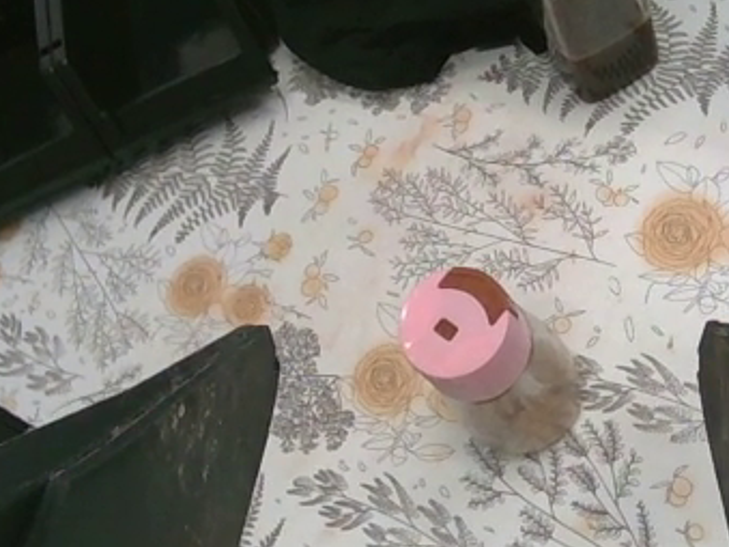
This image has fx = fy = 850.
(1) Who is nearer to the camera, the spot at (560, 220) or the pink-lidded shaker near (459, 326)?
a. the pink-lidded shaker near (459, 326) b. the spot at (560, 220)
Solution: a. the pink-lidded shaker near (459, 326)
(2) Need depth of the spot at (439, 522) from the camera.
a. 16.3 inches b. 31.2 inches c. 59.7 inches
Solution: a. 16.3 inches
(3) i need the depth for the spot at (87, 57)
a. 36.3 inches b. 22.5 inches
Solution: b. 22.5 inches
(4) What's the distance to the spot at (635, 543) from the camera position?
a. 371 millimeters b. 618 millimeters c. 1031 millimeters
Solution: a. 371 millimeters
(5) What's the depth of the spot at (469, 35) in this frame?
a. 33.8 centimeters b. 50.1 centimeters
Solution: b. 50.1 centimeters
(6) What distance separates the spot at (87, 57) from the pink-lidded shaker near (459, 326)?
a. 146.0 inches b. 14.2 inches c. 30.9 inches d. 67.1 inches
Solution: b. 14.2 inches
